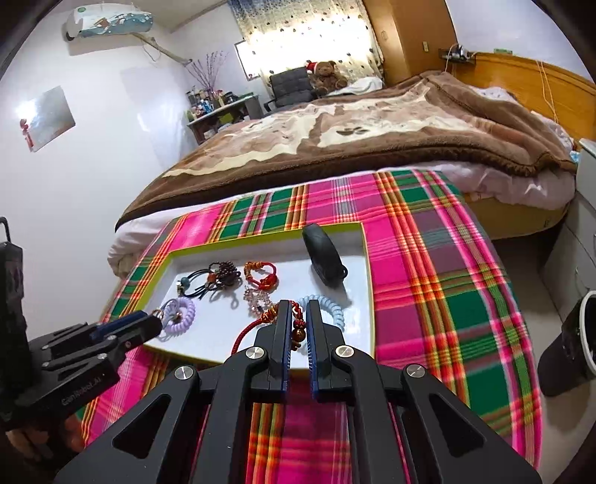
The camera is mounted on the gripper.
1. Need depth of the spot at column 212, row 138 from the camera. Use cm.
129.7
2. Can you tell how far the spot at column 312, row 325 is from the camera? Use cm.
9.6
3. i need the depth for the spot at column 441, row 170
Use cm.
40.5
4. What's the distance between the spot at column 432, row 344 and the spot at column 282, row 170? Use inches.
18.7
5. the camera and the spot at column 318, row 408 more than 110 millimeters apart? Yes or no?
yes
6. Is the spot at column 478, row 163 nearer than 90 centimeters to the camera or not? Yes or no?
yes
